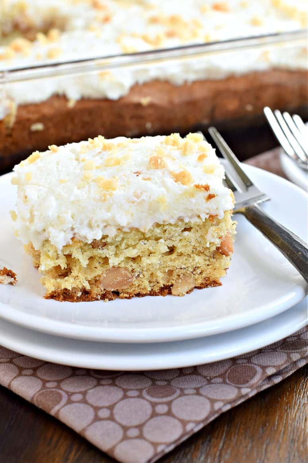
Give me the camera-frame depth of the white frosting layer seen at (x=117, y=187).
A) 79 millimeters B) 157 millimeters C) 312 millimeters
C
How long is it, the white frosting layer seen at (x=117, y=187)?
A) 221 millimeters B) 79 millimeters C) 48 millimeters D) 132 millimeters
B
